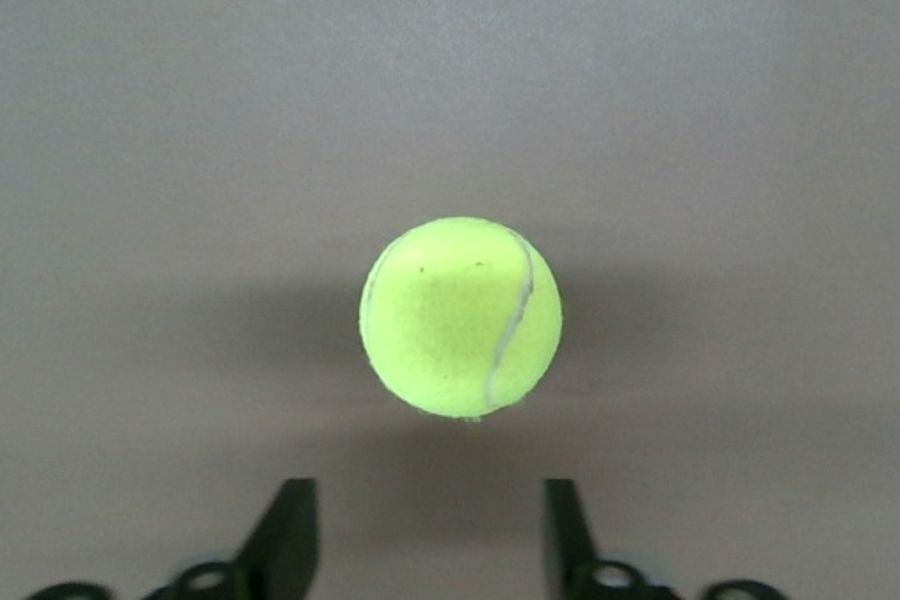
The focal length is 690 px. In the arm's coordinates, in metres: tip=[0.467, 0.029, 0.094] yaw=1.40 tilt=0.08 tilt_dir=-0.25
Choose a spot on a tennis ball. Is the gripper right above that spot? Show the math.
Tennis ball: pixel (459, 307)
Going straight down, the gripper lands at: (440, 418)
Error right in the picture ~ 0.007 m
Error up in the picture ~ 0.038 m
Picture right, in the arm's axes = (cos(yaw), sin(yaw)) = (cos(1.40), sin(1.40)) = (0.170, 0.985)
Picture up, in the arm's axes = (-sin(yaw), cos(yaw)) = (-0.985, 0.170)
Move = error right * picture right + error up * picture up = 0.007 * (0.170, 0.985) + 0.038 * (-0.985, 0.170) = (-0.036, 0.013) m
New position = tip + move = (0.467, 0.029) + (-0.036, 0.013) = (0.431, 0.042) m
Length of the move = sqrt((-0.036)**2 + 0.013**2) = 0.038 m
Lined up (within 0.02 m)? 0.038 >= 0.02, so no
